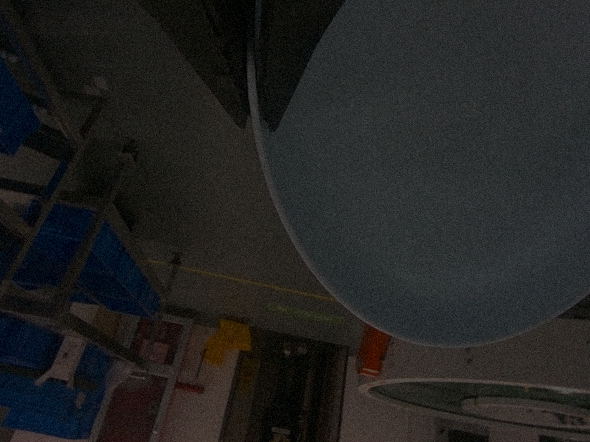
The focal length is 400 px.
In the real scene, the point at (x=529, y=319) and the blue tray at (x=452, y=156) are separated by 64 mm, point to point.
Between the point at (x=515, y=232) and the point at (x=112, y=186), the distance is 1953 mm.
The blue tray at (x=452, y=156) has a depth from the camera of 135 mm.
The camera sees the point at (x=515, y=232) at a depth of 150 mm.
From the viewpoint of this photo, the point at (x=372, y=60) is 112 mm away.
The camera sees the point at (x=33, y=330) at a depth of 1958 mm.
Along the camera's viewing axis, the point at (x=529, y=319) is 142 mm out.
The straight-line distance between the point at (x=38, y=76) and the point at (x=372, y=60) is 1520 mm.
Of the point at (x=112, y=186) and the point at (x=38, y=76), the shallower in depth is the point at (x=38, y=76).
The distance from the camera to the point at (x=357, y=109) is 117 mm.
